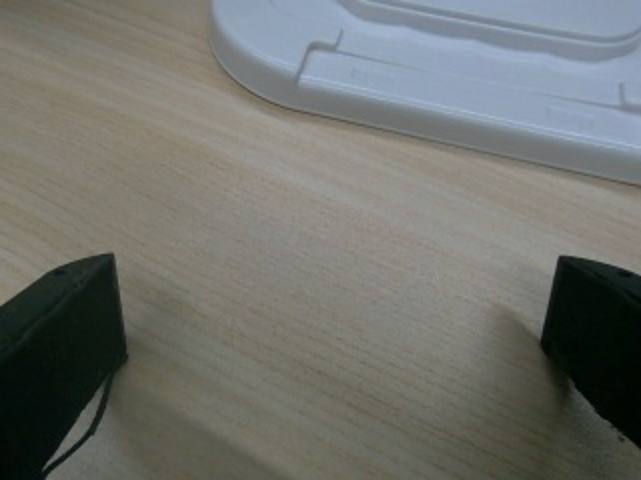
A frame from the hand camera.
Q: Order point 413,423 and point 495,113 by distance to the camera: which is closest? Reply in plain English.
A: Point 413,423, I think.
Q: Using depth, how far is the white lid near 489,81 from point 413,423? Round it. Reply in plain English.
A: My estimate is 9 cm.
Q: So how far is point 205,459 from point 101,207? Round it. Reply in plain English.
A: I'd say 7 cm.
